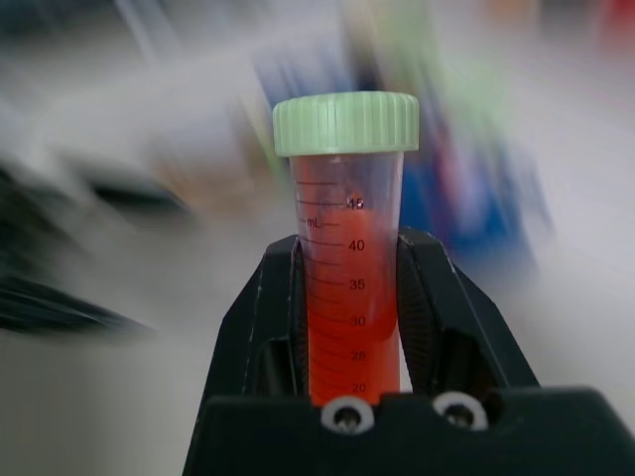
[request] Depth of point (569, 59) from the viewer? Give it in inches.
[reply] 15.4 inches.
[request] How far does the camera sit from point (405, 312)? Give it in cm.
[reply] 8.8 centimetres.
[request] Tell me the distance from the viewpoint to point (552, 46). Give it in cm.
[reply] 41.1 centimetres.
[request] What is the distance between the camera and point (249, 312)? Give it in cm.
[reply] 6.9 centimetres.
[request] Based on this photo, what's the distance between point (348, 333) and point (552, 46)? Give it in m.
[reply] 0.463 metres.
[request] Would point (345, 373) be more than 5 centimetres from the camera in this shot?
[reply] Yes.
